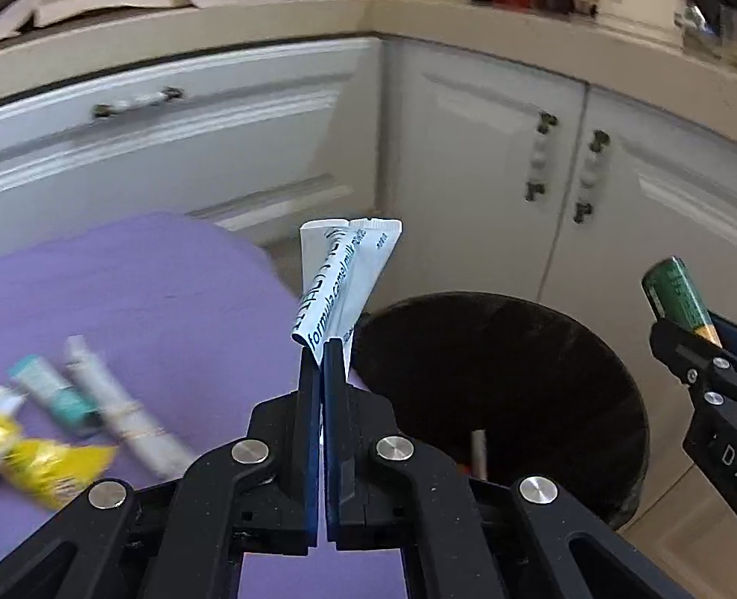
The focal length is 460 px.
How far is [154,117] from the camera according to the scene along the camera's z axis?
1.632 ft

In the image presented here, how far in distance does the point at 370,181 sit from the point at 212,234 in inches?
18.35

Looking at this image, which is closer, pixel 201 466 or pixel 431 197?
pixel 201 466

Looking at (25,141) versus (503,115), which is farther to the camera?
(503,115)

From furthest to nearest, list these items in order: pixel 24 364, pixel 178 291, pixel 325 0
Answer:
pixel 325 0 > pixel 178 291 > pixel 24 364

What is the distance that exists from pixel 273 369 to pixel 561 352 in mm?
287

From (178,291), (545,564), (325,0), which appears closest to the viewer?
(545,564)

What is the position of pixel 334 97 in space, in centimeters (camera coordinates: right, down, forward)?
(-4.7, -30.7, 64.6)

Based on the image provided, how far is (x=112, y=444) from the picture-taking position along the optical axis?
199 millimetres

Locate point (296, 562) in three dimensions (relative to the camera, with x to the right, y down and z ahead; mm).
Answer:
(-26, 110, 165)

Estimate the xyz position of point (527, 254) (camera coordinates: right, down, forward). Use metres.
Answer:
(0.228, -0.059, 0.621)

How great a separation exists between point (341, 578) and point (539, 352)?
1.059ft

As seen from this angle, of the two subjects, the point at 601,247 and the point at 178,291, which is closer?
the point at 178,291

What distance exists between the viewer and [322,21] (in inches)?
23.19

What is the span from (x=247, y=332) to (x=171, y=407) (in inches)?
2.70

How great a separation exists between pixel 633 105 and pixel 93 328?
542mm

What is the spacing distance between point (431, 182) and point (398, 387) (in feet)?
1.317

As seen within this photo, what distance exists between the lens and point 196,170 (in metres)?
0.574

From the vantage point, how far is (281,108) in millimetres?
602

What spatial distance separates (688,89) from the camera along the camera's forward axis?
0.326 meters

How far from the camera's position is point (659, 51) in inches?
13.03

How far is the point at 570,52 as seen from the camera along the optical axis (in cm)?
41.6

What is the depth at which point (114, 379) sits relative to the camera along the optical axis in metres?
0.231
